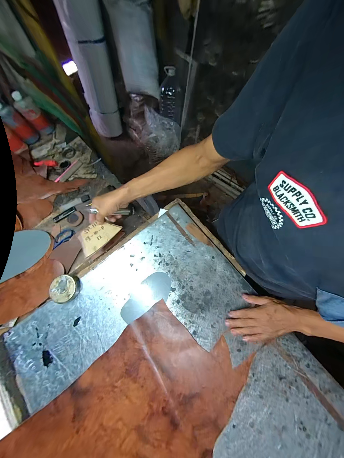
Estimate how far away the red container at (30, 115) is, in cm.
65.9
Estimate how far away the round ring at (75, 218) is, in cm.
55.5
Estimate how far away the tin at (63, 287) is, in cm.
45.7
